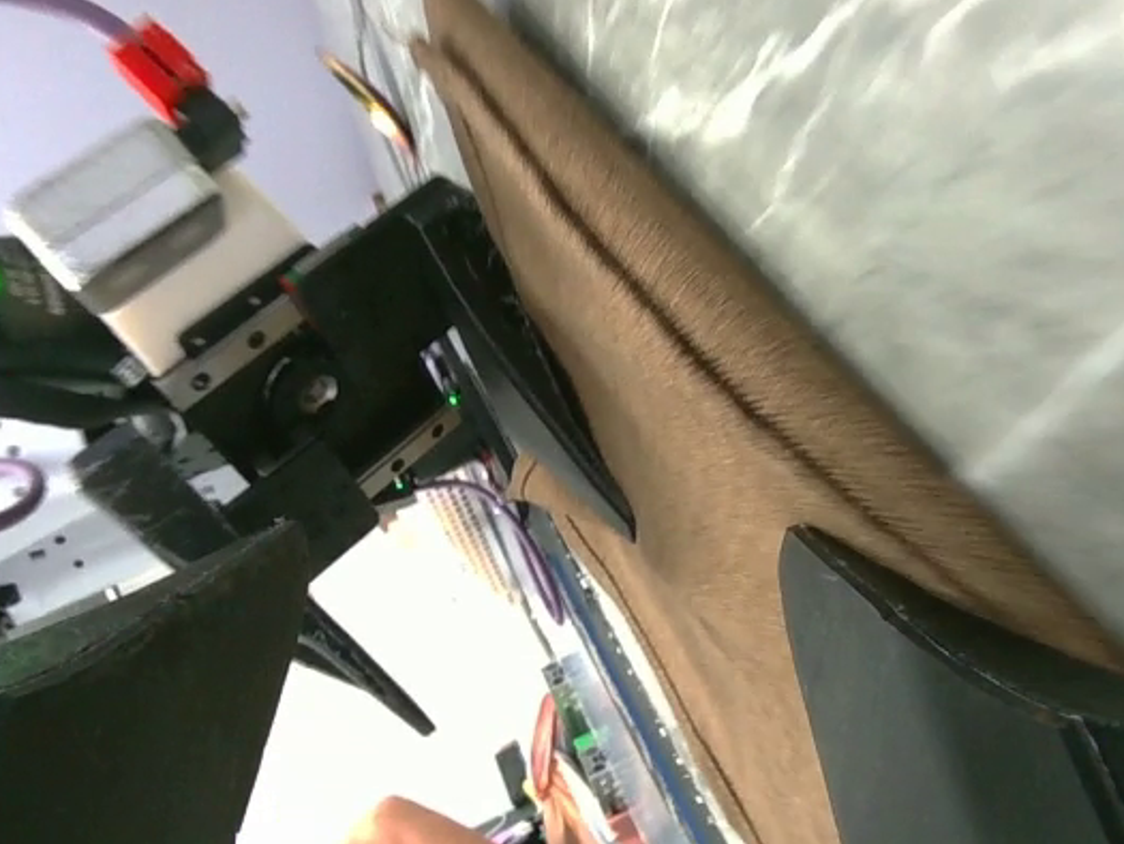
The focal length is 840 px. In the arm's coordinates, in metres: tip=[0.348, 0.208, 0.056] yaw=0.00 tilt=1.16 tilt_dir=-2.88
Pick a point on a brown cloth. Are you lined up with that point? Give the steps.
Brown cloth: at (737, 435)
Where the gripper would land, going straight down: (729, 466)
Offset right in the image ≈ 0.001 m
Offset up in the image ≈ 0.014 m
Image right, in the arm's axes = (cos(yaw), sin(yaw)) = (cos(0.00), sin(0.00)) = (1.000, 0.000)
Image up, in the arm's axes = (-sin(yaw), cos(yaw)) = (0.000, 1.000)
Move = offset right · image right + offset up · image up = 0.001 · (1.000, 0.000) + 0.014 · (0.000, 1.000) = (0.001, 0.014) m
New position = tip + move = (0.348, 0.208) + (0.001, 0.014) = (0.349, 0.222) m
Distance to move = √(0.001² + 0.014²) = 0.014 m
Lined up (within 0.02 m)? 0.014 < 0.02, so yes
